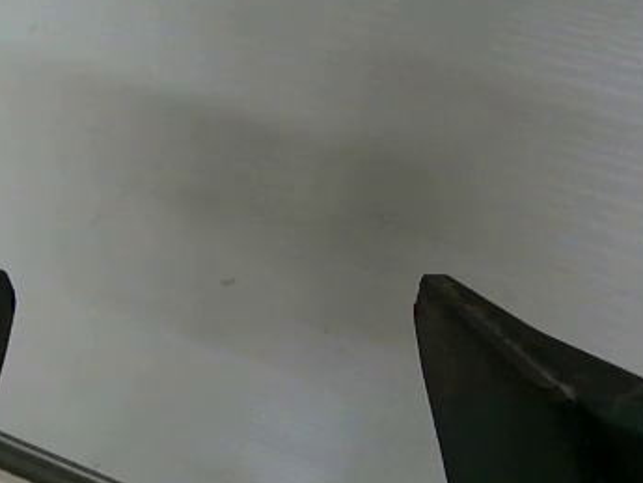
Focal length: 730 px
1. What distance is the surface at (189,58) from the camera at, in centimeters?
Around 21.8 centimeters.
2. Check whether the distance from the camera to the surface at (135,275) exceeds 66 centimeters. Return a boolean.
False
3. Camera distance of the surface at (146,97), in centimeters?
It's roughly 22.9 centimeters from the lens.
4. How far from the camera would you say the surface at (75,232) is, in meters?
Roughly 0.266 meters from the viewpoint.
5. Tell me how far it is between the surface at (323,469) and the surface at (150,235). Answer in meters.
0.117 meters or so.
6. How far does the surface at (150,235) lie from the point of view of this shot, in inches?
Close to 10.1 inches.
